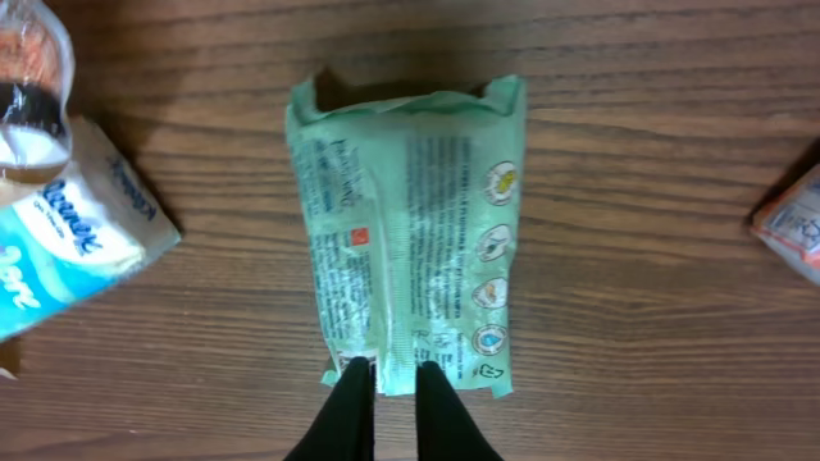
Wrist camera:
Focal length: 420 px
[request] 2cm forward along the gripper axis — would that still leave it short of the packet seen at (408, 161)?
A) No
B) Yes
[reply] B
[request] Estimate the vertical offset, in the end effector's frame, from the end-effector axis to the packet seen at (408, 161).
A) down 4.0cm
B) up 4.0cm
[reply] B
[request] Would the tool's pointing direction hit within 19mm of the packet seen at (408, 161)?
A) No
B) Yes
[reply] A
